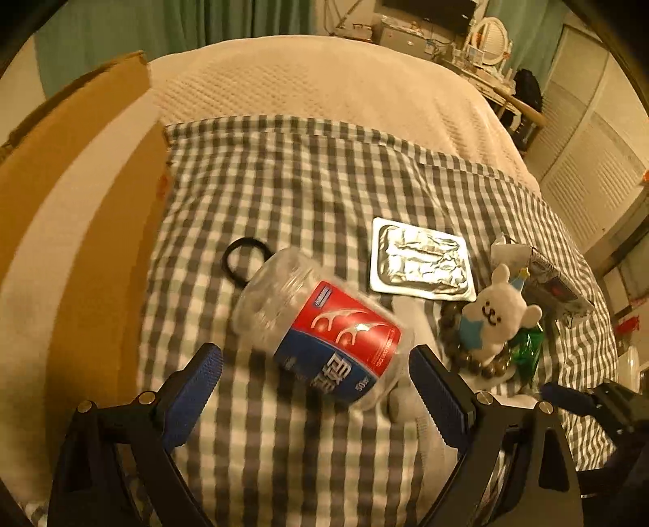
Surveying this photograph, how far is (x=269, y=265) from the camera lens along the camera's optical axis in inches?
5.03

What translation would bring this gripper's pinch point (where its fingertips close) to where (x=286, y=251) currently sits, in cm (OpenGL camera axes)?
(-1.5, 4.8, -0.4)

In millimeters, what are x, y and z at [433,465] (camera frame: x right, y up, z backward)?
(75, -121, -112)

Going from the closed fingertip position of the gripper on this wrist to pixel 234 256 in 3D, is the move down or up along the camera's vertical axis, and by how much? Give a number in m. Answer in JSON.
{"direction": "up", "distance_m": 0.050}

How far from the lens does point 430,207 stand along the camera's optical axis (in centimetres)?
22.5

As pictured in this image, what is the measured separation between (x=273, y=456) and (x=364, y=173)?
0.845 feet

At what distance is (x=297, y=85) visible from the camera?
0.269 meters

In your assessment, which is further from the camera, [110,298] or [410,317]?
[410,317]

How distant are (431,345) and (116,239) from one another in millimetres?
217

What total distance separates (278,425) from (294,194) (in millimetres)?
187

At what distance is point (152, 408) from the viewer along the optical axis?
0.061 m

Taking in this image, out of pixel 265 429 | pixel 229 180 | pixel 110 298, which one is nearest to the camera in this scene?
pixel 110 298

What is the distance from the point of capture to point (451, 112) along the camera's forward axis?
0.314 meters

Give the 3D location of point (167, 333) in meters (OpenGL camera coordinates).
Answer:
(-0.100, -0.039, -0.146)

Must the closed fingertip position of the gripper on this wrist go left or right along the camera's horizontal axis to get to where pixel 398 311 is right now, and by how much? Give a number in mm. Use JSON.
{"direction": "right", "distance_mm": 63}

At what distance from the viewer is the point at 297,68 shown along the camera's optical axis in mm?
279

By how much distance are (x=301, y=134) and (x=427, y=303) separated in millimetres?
215

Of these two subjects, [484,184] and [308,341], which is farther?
[484,184]

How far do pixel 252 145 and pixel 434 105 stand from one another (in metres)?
0.312

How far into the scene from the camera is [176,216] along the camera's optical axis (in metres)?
0.199

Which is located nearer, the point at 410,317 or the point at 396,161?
the point at 410,317

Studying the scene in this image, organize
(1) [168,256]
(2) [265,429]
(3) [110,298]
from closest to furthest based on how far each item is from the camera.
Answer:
1. (3) [110,298]
2. (2) [265,429]
3. (1) [168,256]

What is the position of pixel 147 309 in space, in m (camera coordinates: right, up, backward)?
(-0.124, -0.024, -0.154)

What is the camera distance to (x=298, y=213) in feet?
0.691

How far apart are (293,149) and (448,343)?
0.236m

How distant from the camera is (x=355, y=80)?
0.289 metres

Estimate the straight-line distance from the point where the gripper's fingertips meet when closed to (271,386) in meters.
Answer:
0.047
